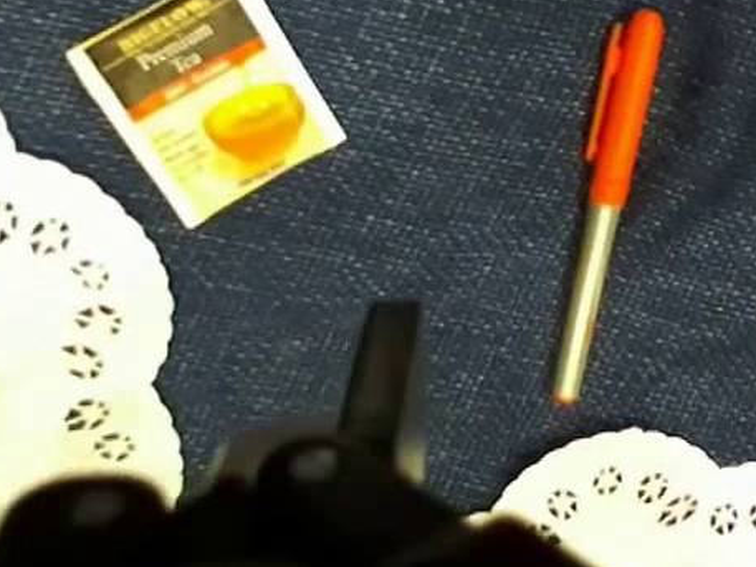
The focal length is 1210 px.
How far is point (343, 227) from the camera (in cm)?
38.7
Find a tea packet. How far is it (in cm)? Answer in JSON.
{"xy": [207, 95], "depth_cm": 36.0}
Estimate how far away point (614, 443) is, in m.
0.431
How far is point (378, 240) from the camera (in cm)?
39.1
